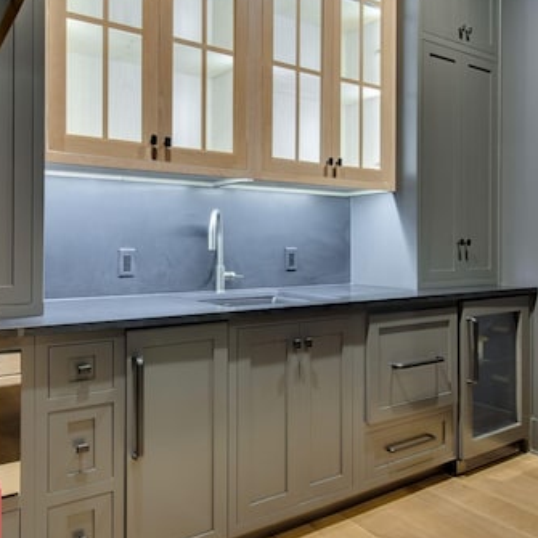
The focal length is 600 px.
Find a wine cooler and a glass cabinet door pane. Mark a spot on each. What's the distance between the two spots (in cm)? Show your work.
Wine cooler: pixel (493, 379), depth: about 310.7 cm
Glass cabinet door pane: pixel (84, 79), depth: about 223.8 cm
Offset across the image: about 236.0 cm
Depth offset = 310.7 - 223.8 = 86.9 cm
Total distance = sqrt(offset across the image^2 + depth offset^2) = sqrt(236.0^2 + 86.9^2) = 251.5 cm
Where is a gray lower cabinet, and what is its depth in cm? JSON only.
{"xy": [177, 445], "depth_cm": 207.5}
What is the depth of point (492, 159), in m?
3.298
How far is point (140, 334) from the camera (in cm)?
199.6
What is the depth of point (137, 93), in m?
2.314
